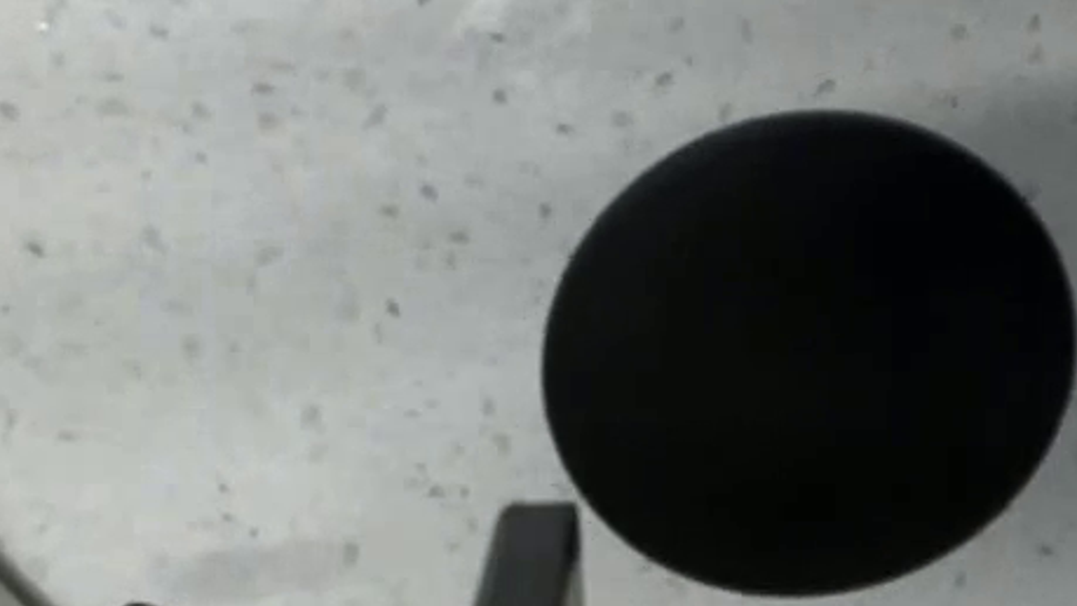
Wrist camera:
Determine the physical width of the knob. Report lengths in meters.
0.057

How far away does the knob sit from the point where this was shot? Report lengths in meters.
0.182

